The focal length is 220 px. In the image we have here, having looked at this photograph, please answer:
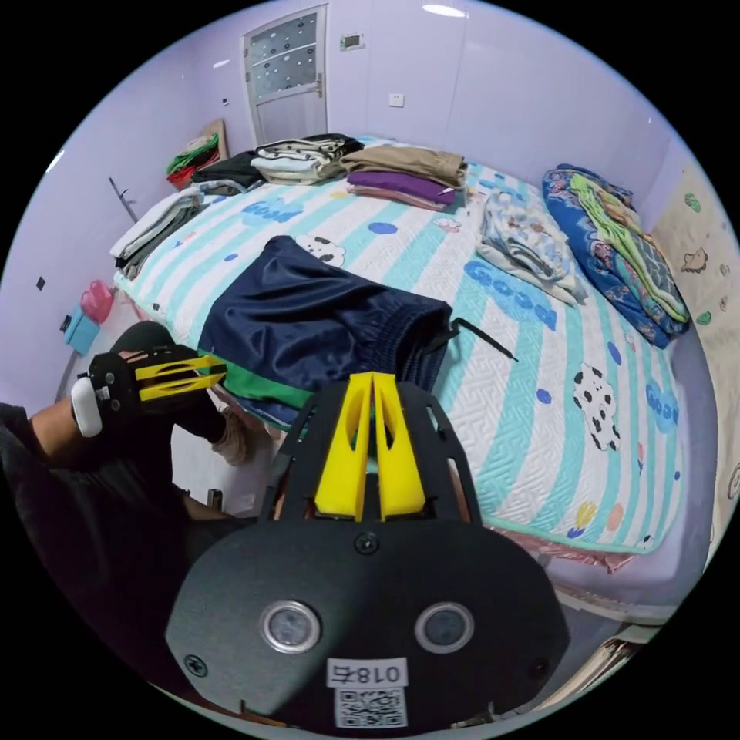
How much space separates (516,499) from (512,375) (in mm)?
230

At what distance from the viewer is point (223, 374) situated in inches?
12.59

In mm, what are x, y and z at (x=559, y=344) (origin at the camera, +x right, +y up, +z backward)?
(461, 81, -412)

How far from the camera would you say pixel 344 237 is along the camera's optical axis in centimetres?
51.5

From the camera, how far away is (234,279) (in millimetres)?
438

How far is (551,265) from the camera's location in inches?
16.36

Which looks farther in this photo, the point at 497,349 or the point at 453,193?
the point at 453,193

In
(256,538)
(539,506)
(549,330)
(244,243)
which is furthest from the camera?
(244,243)

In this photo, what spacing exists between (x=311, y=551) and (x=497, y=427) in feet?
1.20

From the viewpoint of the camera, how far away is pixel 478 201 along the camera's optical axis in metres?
0.65

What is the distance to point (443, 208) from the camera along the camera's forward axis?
58.3 centimetres

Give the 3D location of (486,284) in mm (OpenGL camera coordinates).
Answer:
(286, 231, -467)

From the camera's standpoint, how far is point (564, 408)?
34.8 centimetres

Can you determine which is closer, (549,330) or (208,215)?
(549,330)

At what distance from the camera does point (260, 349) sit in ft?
1.03

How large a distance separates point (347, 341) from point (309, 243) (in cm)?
36.1

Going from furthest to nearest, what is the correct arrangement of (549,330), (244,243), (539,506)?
(244,243)
(549,330)
(539,506)

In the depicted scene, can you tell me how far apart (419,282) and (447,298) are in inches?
2.83

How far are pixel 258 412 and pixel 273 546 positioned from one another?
1.020 ft

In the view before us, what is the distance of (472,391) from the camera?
34.7 cm

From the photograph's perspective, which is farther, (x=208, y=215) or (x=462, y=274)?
(x=208, y=215)

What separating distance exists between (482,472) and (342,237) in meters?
0.63

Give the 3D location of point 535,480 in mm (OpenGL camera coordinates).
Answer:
(288, -181, -291)
